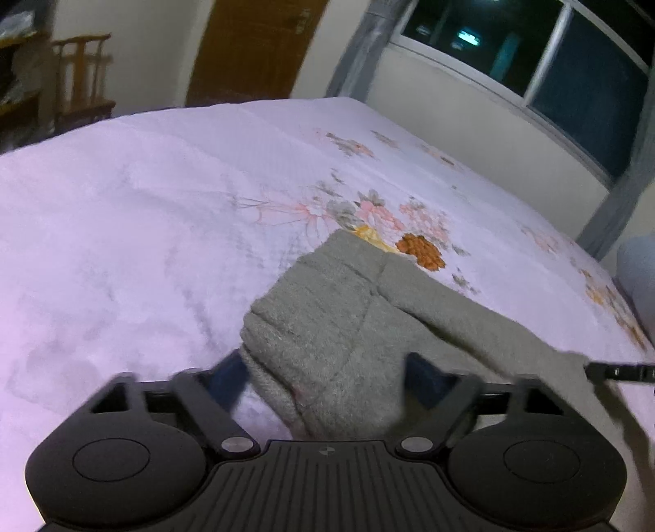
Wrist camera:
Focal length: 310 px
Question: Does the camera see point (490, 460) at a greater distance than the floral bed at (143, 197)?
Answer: no

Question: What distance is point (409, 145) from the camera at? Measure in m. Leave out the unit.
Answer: 0.839

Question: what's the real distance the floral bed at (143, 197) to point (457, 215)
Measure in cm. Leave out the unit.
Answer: 44.8

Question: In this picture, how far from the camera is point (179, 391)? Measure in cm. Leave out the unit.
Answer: 8.1

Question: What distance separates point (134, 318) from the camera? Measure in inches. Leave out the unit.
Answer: 5.4

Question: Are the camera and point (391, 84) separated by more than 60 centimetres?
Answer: yes

